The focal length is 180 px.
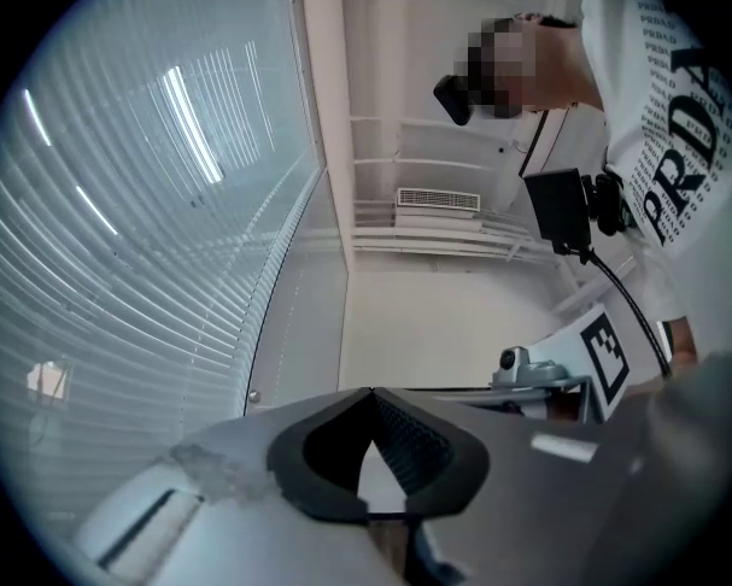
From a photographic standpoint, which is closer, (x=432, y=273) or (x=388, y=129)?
(x=388, y=129)

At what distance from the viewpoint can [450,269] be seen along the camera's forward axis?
83.23 inches

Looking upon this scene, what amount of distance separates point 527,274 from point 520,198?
1.070 metres

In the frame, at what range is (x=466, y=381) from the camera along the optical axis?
155.8cm

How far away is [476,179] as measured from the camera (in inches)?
59.56

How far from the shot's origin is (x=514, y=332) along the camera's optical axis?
1755 millimetres

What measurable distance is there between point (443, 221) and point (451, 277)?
69.7 centimetres

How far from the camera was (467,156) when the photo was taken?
1.372 m

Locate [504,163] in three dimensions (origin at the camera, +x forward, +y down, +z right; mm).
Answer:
(1320, -1283, 1386)

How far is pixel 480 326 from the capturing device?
1802 mm

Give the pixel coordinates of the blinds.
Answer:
[133, 247]

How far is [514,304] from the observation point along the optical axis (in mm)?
1903

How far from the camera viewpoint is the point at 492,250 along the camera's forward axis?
6.155 ft

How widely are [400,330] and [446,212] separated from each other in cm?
128.0

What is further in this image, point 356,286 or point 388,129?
point 356,286

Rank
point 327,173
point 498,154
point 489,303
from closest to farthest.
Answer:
point 327,173
point 498,154
point 489,303

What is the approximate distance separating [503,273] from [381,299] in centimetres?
172.3

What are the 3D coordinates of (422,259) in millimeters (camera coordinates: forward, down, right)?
(2152, -405, 693)
